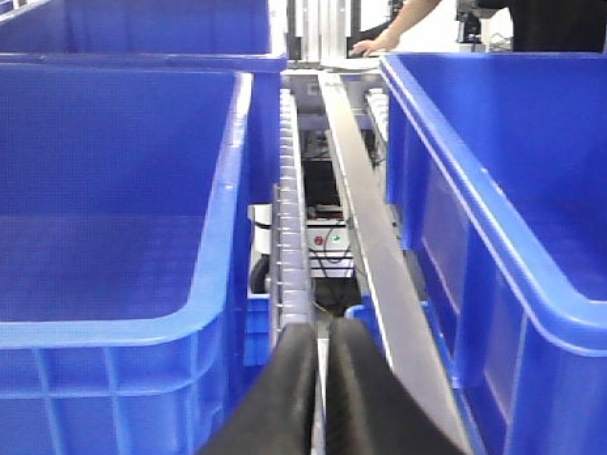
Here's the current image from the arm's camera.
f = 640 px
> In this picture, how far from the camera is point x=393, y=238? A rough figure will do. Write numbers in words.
Sixty-one centimetres
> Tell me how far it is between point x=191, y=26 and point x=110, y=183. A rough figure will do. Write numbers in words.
Forty-nine centimetres
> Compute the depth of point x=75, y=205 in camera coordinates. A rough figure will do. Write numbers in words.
Sixty-eight centimetres
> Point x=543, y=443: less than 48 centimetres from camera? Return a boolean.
True
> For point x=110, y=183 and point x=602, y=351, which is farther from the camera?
Point x=110, y=183
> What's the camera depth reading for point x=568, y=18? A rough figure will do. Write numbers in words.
One hundred fifty-seven centimetres
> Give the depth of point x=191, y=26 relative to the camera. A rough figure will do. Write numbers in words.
One hundred seven centimetres
